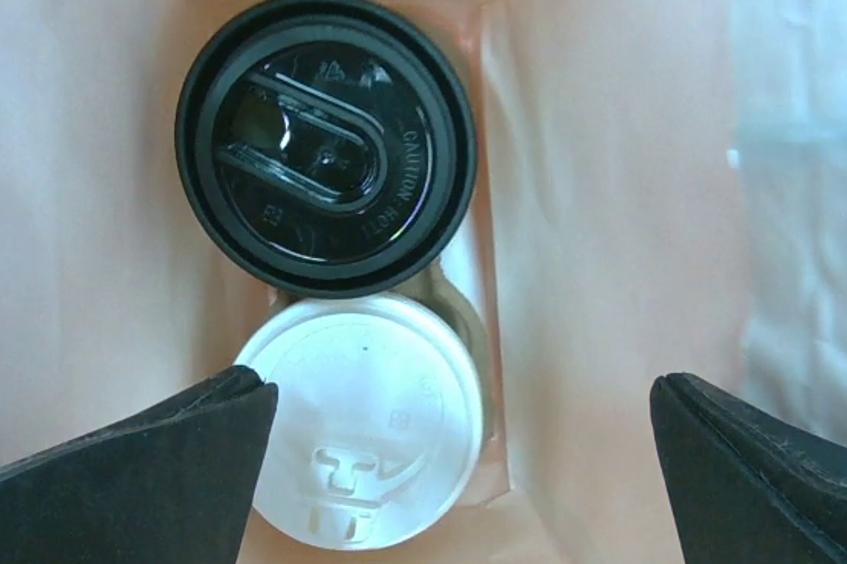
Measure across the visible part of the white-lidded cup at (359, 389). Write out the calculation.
Physical size ≈ 8.3 cm
Opposite edges: (348, 300), (379, 547)
Apparent size = sqrt((379 - 348)^2 + (547 - 300)^2) = 249 px
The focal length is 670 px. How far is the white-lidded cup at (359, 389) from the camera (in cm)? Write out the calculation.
Depth = focal length * physical size / apparent size = 670 * 8.3 / 249 = 22.3 cm
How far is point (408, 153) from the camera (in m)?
0.201
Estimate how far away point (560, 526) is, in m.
0.258
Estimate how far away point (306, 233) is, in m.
0.205
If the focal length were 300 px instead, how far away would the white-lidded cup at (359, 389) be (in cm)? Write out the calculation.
Depth = focal length * physical size / apparent size = 300 * 8.3 / 249 = 10.0 cm
